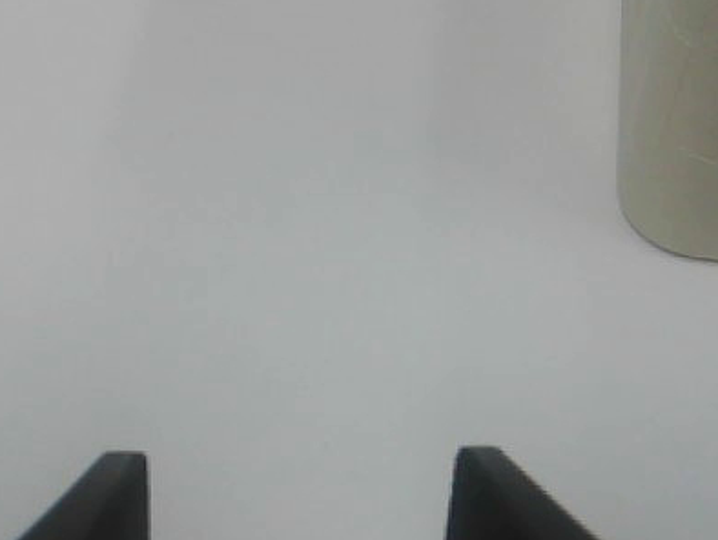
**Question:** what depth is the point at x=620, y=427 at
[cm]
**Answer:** Around 34.9 cm.

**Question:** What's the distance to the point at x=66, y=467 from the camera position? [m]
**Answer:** Around 0.337 m.

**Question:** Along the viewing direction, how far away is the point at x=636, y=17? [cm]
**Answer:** Around 40.4 cm.

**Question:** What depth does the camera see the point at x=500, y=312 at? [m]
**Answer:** Around 0.375 m.

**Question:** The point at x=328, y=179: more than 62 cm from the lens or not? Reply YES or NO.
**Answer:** NO.

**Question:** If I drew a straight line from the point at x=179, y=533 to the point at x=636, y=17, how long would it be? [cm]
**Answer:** Around 28.4 cm.

